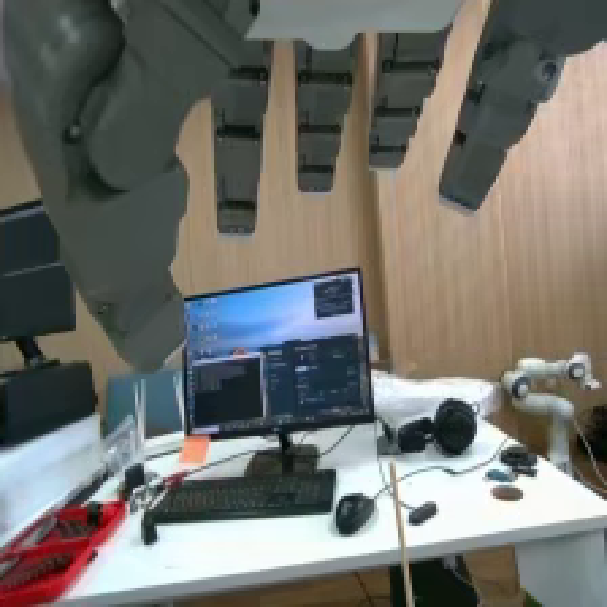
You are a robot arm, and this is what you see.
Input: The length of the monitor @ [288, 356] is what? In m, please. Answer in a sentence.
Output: Taking its longest dimension, the monitor @ [288, 356] measures about 0.525 meters.
